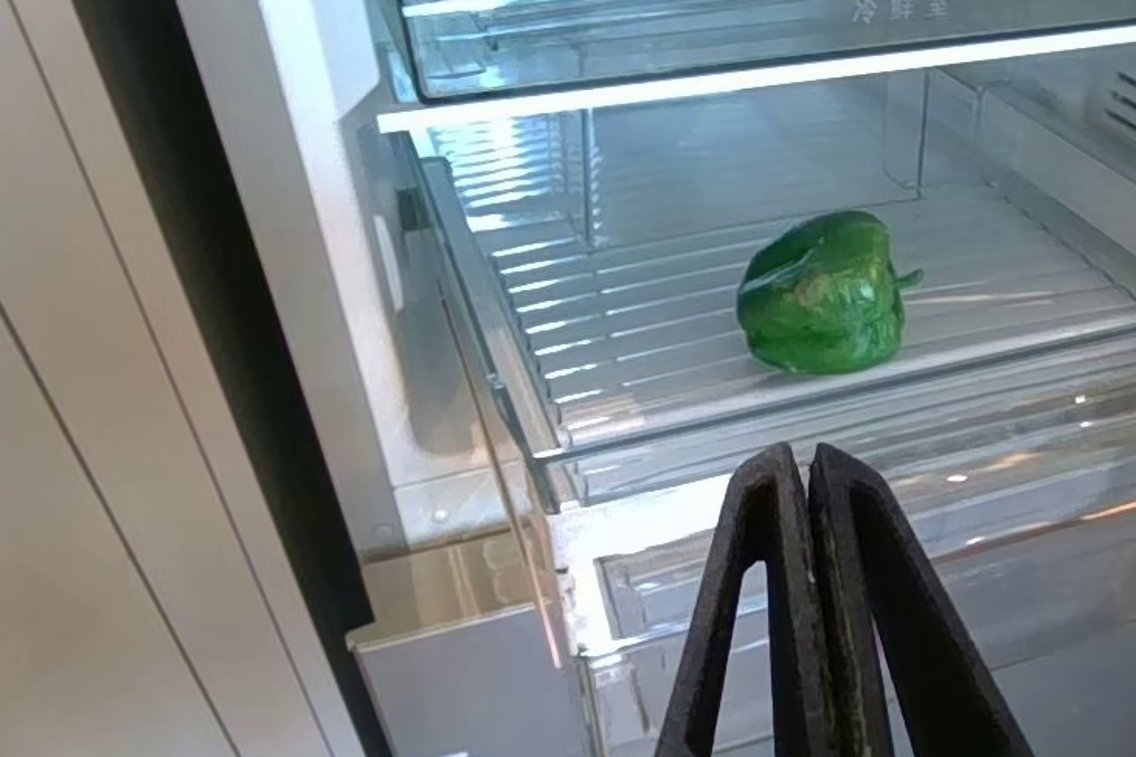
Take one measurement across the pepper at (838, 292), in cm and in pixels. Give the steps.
True size ~ 8.3 cm
Edges: (737, 292), (900, 292)
Size in pixels = 900 - 737 = 163 px
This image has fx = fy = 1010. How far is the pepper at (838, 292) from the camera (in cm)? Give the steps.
Distance from the camera = focal length * true size / size in pixels = 1010 * 8.3 / 163 = 51.4 cm
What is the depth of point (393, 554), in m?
0.545
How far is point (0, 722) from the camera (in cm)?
55.4
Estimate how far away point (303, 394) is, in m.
0.512
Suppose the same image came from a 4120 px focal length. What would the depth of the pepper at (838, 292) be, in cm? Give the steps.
Distance from the camera = focal length * true size / size in pixels = 4120 * 8.3 / 163 = 209.8 cm
